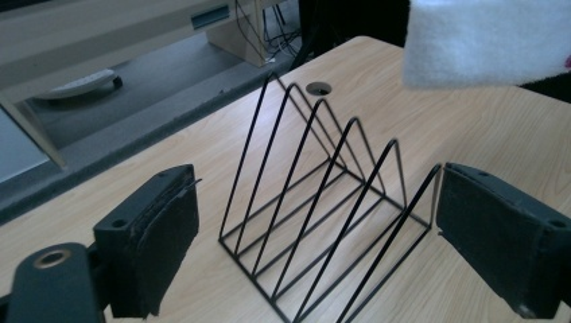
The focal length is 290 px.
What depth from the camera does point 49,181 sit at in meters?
1.20

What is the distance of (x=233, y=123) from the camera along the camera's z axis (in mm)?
490

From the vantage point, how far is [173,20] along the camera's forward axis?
1293 millimetres

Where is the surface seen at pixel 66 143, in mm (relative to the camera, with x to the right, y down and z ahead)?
(-1036, -87, 1370)

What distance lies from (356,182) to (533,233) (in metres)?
0.33

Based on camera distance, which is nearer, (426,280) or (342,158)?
(426,280)

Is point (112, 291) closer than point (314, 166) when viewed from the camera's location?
Yes

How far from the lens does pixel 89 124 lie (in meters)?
1.46

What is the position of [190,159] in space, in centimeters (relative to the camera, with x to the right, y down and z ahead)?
(-14.2, -0.3, 43.6)

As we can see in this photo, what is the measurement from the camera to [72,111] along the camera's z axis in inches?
60.62

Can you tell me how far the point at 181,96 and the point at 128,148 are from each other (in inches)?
16.86

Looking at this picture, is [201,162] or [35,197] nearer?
[201,162]

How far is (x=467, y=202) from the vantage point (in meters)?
0.08

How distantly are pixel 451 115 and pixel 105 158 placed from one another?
134.6 cm

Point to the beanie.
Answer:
(485, 41)

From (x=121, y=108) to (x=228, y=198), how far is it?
1.44 meters

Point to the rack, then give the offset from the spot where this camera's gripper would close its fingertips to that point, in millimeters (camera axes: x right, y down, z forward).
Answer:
[323,207], offset (38, 50, 253)

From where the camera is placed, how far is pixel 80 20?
3.471ft

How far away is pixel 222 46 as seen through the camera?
6.341ft
